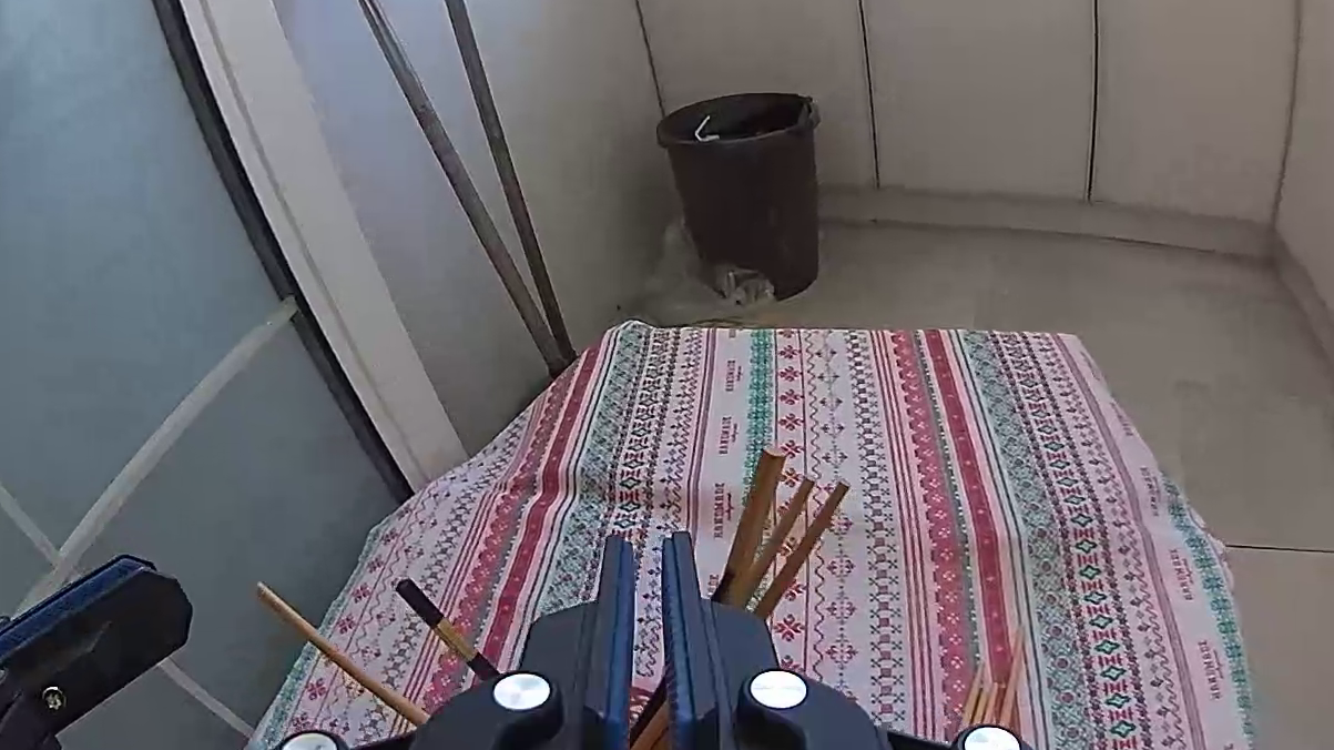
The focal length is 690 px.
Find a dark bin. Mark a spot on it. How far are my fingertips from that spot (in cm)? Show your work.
Where the fingertips would meet: at (651, 580), depth ~ 12.9 cm
Dark bin: at (740, 151), depth ~ 92.9 cm
Ahead = object depth - fingertip depth = 92.9 - 12.9 = 80.0 cm
Right of the fingertips ~ 13.4 cm
Down from the fingertips ~ -37.9 cm
Straight-line distance = sqrt(ahead**2 + right**2 + down**2) = sqrt(80.0**2 + 13.4**2 + (-37.9)**2) = 89.5 cm
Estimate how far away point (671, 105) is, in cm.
121.4
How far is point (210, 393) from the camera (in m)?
0.393
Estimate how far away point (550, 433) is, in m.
0.568
